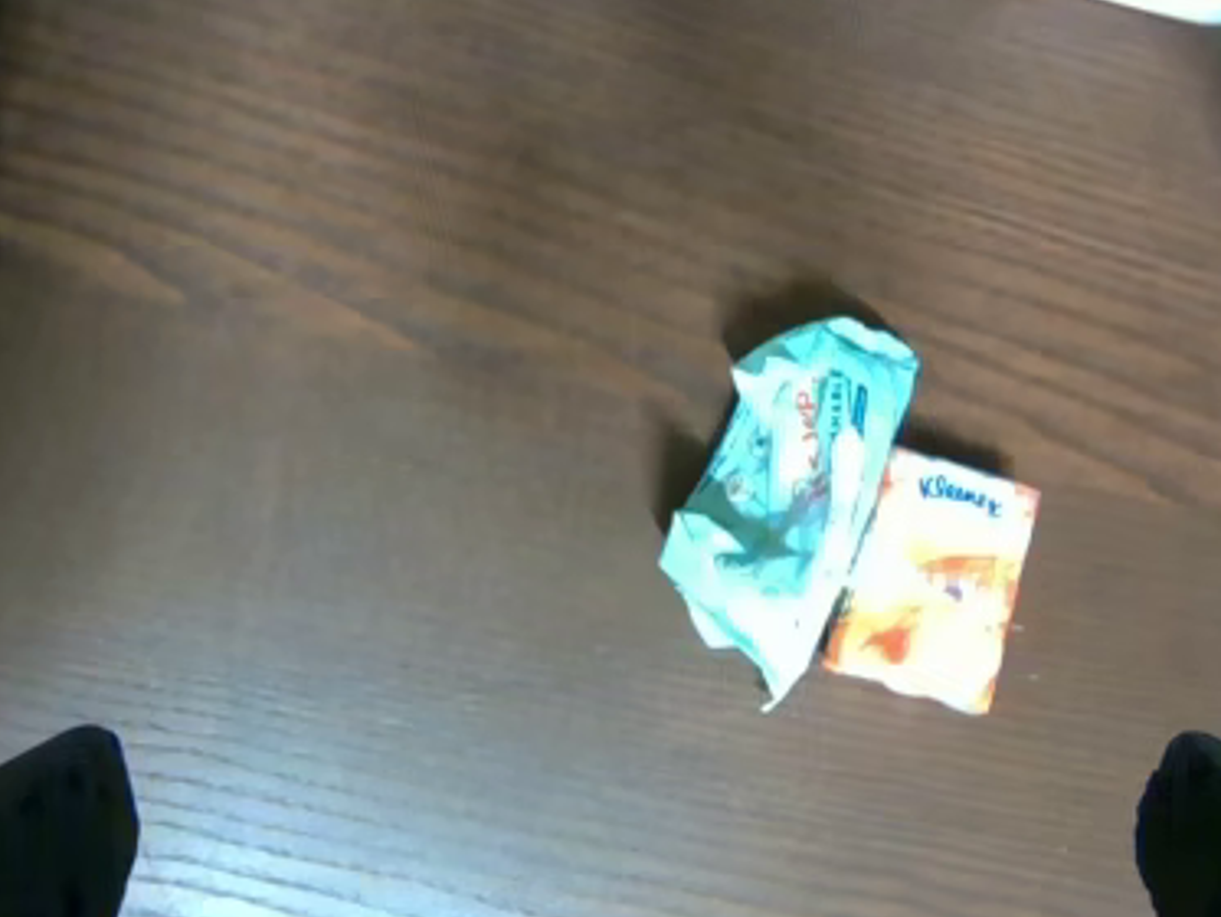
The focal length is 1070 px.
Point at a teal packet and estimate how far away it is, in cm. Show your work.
Pixel: (757, 561)
Edges: (722, 646), (853, 321)
Apparent span = √((853 - 722)² + (646 - 321)²) = 350 px
True span ≈ 10.9 cm
Distance = focal length × true span / apparent span = 1070 × 10.9 / 350 = 33.3 cm
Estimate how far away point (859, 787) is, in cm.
35.4
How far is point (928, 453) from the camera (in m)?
0.372
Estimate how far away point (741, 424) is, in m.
0.333
